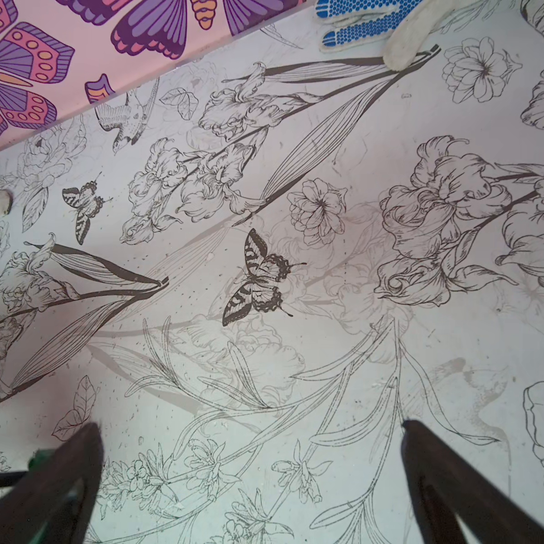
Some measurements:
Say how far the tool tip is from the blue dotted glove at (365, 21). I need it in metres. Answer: The straight-line distance between the gripper tips and the blue dotted glove at (365, 21) is 0.380 metres.
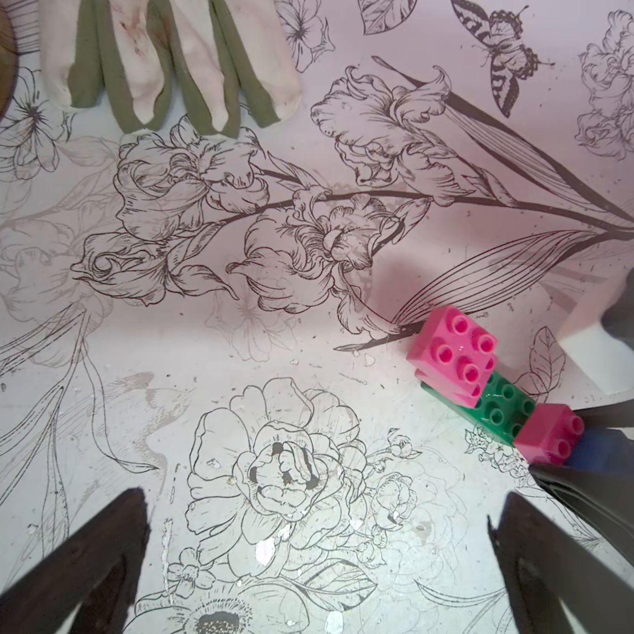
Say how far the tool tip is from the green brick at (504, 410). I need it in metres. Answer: The straight-line distance between the gripper tips and the green brick at (504, 410) is 0.156 metres.
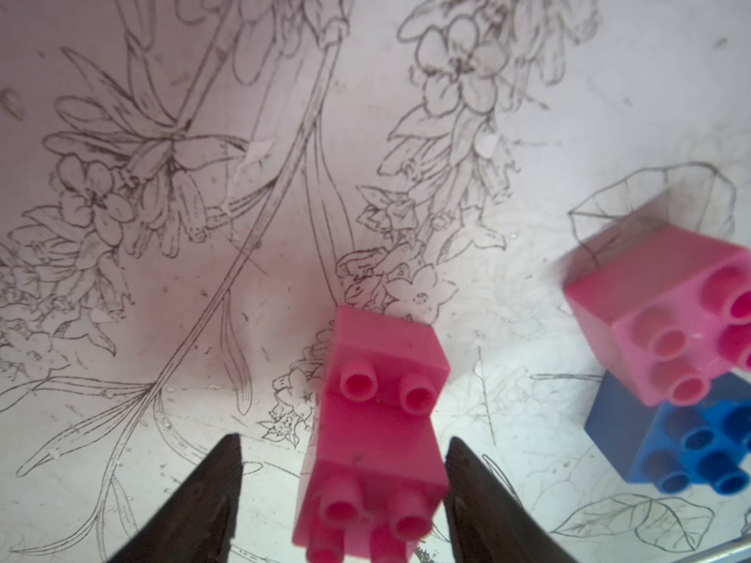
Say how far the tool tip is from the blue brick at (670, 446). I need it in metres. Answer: The straight-line distance between the gripper tips and the blue brick at (670, 446) is 0.095 metres.
